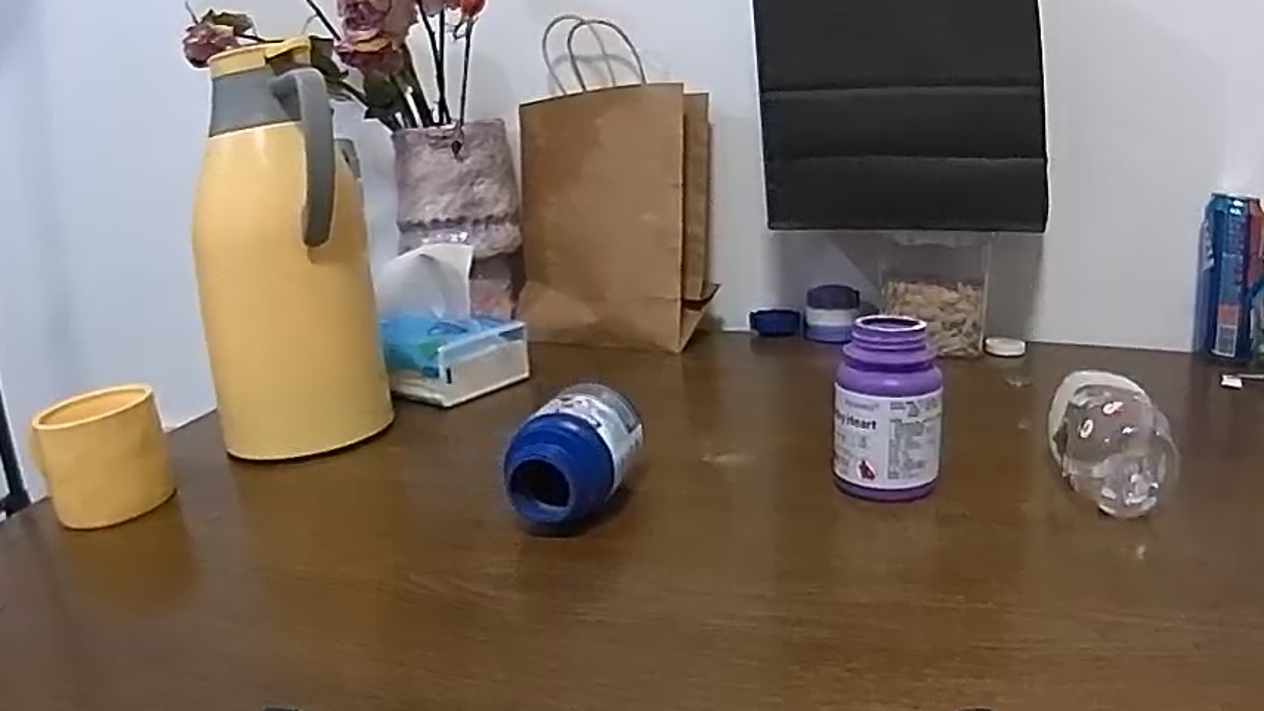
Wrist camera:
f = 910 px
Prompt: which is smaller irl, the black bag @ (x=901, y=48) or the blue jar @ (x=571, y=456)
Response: blue jar

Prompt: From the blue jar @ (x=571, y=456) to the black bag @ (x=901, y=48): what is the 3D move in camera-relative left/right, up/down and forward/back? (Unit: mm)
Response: 260 right / 347 up / 198 forward

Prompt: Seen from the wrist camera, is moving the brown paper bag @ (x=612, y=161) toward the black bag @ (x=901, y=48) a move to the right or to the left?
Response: right

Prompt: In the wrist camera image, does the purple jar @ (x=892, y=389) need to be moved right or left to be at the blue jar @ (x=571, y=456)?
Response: left

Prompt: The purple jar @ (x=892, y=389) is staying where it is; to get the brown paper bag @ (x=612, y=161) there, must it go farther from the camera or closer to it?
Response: closer

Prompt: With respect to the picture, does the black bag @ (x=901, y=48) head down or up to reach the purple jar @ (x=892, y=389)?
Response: down

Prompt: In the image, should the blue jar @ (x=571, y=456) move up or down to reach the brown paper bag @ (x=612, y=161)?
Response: up

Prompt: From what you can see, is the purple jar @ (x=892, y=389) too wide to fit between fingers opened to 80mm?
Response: no

